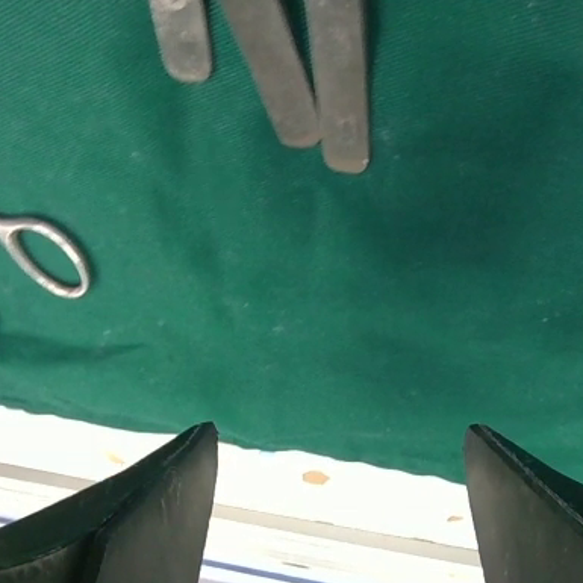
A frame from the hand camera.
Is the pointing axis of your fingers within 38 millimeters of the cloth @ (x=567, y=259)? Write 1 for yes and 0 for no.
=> 0
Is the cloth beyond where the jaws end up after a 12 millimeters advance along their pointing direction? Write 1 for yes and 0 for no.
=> 1
